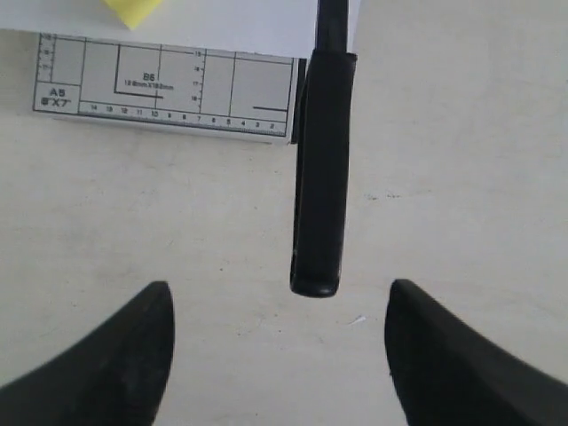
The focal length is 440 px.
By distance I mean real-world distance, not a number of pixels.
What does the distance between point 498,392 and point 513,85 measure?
12.99 inches

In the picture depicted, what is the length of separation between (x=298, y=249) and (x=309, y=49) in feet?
0.59

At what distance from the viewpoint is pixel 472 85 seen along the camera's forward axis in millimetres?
340

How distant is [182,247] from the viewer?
0.34 m

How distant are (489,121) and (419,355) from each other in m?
0.29

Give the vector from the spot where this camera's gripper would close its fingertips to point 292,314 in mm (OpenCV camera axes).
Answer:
(8, 62, 221)

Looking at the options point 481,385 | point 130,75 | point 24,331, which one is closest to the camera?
point 481,385

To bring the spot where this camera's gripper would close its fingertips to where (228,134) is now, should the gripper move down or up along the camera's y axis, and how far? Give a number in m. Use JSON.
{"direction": "up", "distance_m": 0.073}

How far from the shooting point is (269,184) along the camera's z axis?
0.34m

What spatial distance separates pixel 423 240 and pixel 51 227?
28.6cm

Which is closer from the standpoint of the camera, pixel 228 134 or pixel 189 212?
pixel 228 134

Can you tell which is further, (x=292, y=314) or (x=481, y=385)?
(x=292, y=314)

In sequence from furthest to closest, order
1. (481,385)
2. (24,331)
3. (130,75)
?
(24,331) > (130,75) > (481,385)

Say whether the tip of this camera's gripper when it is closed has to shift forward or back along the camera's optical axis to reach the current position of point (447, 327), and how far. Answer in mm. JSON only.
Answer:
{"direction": "back", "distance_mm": 30}

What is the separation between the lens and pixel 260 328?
13.43 inches

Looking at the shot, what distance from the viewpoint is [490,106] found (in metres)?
0.34

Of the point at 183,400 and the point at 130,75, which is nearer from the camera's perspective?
the point at 130,75

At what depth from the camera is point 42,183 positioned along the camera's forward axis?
33.4 cm

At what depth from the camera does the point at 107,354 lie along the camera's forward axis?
8.0cm

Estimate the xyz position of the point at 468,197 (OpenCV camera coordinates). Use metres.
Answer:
(0.144, 0.002, 0.343)

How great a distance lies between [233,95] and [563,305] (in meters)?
0.30

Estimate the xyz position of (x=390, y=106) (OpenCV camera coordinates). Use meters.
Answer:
(0.084, -0.068, 0.340)

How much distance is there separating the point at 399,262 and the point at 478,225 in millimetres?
68

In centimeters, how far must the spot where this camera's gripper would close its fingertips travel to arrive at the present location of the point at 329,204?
5.8

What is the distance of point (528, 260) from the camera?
346mm

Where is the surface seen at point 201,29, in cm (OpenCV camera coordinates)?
(-5.5, -11.2, 29.8)

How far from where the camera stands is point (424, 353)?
0.09 meters
